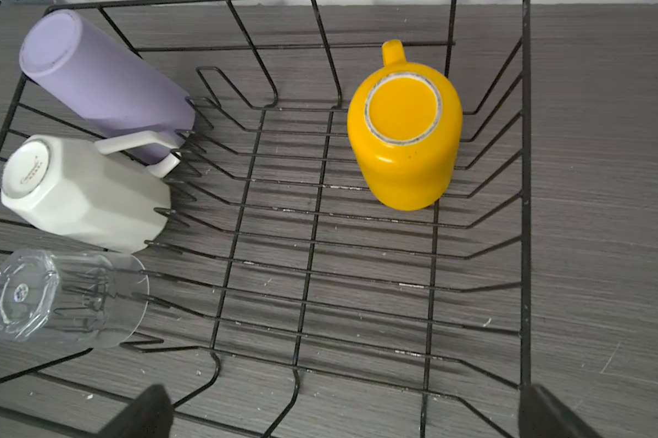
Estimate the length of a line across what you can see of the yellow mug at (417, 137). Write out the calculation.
Physical span ≈ 8.1 cm
Edges: (351, 99), (454, 159)
Apparent span = sqrt((454 - 351)^2 + (159 - 99)^2) = 119 px
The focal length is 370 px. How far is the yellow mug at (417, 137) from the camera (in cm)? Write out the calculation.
Distance from the camera = focal length * physical span / apparent span = 370 * 8.1 / 119 = 25.2 cm
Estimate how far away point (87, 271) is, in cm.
29.9
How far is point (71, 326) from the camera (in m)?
0.29
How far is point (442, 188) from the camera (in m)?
0.30
